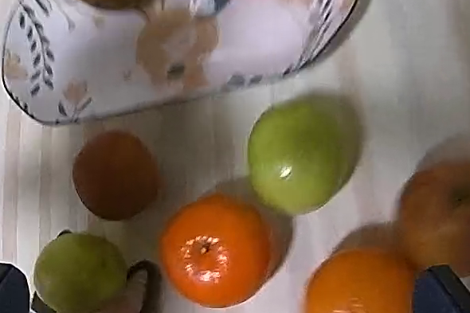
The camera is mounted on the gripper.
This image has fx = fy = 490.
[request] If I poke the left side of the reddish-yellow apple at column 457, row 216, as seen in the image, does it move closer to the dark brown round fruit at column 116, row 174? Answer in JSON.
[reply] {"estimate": "no"}
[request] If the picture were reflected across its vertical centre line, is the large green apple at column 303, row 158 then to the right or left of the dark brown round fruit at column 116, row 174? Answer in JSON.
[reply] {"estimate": "left"}
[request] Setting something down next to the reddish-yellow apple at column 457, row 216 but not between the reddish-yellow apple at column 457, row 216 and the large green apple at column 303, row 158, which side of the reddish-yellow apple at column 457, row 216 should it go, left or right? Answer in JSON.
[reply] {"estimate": "right"}
